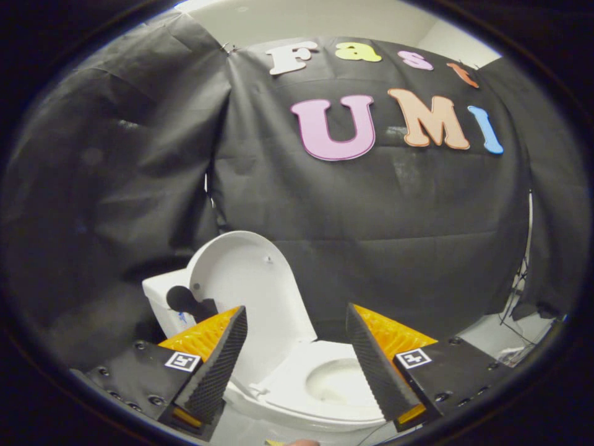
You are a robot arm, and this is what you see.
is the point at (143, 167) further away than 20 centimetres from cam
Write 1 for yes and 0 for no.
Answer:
1
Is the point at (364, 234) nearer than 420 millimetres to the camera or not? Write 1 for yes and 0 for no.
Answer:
0
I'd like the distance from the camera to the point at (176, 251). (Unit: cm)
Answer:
49 centimetres
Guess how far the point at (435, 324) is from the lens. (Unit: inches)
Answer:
24 inches
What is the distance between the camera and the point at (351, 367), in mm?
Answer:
376 millimetres
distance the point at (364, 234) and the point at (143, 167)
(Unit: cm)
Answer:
75 centimetres
